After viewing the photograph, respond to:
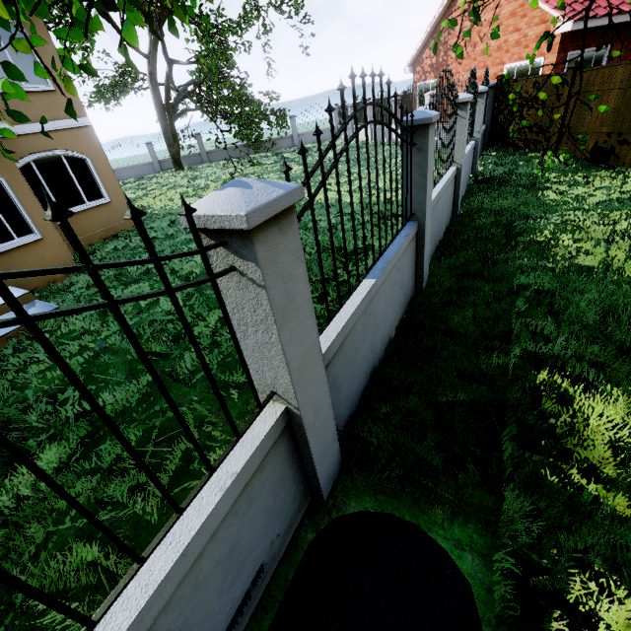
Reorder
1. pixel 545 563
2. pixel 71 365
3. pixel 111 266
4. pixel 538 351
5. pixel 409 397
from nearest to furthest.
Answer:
pixel 111 266
pixel 545 563
pixel 409 397
pixel 538 351
pixel 71 365

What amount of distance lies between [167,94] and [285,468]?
959 inches

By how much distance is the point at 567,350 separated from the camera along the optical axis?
361cm

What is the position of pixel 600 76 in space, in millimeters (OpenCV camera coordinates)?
(7817, -6548, 8641)

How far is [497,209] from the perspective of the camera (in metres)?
7.73

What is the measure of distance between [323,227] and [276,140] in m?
22.2

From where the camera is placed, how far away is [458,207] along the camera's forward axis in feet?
25.6

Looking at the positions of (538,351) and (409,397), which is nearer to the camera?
(409,397)

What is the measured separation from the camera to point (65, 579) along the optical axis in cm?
229

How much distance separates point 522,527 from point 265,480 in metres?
1.78

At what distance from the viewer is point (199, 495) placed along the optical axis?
1701 millimetres

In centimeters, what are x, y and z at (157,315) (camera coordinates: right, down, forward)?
(-273, 1, 545)

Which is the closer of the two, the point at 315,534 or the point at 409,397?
the point at 315,534

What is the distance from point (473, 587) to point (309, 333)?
2.05 meters

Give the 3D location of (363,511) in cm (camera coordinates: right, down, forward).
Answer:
(40, 163, 263)

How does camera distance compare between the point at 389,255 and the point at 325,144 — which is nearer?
the point at 389,255

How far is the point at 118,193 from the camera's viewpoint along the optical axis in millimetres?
10570

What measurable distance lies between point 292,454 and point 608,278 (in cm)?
506

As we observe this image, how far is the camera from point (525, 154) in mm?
11141

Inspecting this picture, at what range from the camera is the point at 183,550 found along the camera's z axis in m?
1.50

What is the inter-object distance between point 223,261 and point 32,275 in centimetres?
81

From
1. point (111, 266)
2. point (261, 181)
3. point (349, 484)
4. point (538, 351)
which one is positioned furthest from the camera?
point (538, 351)

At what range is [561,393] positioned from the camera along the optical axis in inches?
122
